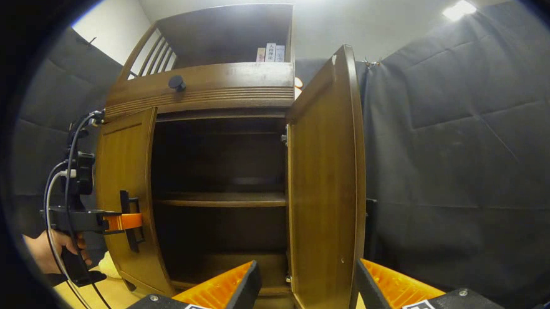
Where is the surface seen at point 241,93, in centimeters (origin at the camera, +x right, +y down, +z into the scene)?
(-8.1, -16.1, 44.7)

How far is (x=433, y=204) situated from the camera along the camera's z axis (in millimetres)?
556

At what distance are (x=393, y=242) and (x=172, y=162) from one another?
3.328 ft

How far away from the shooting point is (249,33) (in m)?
0.704

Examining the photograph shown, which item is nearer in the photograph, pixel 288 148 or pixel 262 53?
pixel 288 148

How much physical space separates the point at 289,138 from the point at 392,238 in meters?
0.718

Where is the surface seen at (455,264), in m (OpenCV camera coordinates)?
(0.616, 0.426, 0.374)

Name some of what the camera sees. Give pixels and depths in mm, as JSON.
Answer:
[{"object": "dark cabinet", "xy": [218, 95], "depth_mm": 444}]

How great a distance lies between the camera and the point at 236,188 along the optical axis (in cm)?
74.2

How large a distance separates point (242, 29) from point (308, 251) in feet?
2.925

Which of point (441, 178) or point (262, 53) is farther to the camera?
point (262, 53)

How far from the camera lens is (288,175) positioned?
1.381ft

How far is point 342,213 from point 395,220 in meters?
0.752

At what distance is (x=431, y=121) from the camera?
0.627m

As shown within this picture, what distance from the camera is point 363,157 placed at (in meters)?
0.156

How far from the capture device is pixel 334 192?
0.199 metres

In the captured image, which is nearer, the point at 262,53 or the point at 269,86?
the point at 269,86

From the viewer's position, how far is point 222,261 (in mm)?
609
